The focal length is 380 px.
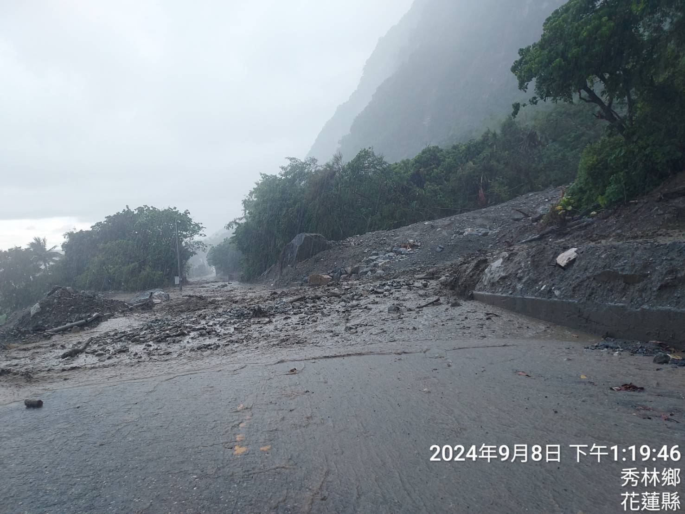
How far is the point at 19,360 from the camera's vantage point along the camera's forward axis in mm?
5953

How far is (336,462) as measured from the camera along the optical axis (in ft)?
7.48

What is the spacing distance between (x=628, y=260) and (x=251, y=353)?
499 cm

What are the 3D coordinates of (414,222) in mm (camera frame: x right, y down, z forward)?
(4106, -1947, 21797)

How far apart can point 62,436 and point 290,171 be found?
25263 millimetres

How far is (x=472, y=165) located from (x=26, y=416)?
22407 millimetres

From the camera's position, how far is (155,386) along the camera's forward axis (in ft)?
13.1

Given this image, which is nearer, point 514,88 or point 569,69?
point 569,69

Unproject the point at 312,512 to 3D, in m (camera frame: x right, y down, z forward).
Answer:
(-0.15, 1.24, 1.85)

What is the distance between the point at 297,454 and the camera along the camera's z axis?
238 cm

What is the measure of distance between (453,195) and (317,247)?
9052 millimetres

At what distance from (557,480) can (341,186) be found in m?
22.9

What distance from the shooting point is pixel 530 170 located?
21.6m

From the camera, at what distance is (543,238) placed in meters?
10.6

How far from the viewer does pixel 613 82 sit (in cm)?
970

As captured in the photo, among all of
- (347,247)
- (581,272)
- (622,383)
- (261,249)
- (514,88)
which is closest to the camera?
(622,383)

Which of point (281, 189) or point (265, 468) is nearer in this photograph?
point (265, 468)

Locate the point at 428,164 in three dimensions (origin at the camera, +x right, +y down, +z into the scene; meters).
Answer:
(5.56, -6.00, 24.73)

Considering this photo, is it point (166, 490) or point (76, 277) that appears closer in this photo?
point (166, 490)

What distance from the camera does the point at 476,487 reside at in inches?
77.3

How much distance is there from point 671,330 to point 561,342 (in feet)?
3.41

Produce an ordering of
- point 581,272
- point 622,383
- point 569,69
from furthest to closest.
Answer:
point 569,69 → point 581,272 → point 622,383

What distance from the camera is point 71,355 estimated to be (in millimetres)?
5789
